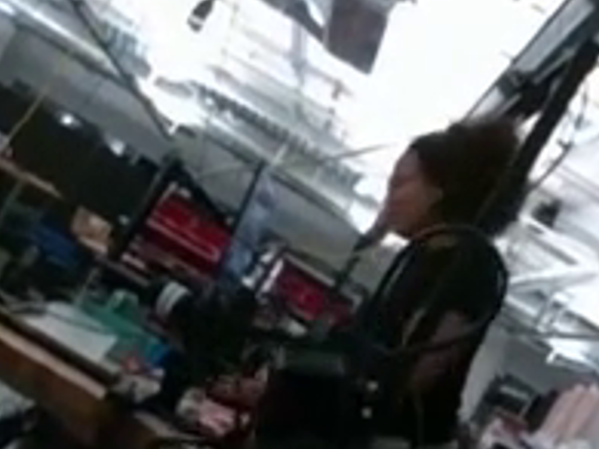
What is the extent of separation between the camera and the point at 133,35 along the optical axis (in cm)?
571.6

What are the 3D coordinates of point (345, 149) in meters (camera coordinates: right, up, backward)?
(0.254, 0.401, -5.594)

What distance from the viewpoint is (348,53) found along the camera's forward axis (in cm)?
569.4

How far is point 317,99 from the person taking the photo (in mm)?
5661

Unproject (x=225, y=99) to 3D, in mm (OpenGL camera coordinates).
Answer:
(-410, 676, -5668)

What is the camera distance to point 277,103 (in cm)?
566.8

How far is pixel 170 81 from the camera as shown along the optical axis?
224.08 inches

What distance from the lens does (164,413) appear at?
74.29 inches

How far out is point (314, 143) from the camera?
5.63 meters

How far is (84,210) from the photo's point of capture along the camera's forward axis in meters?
5.53

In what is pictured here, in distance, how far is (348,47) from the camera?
5699 mm

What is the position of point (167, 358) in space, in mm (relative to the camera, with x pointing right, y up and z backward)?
(-272, -277, -2035)
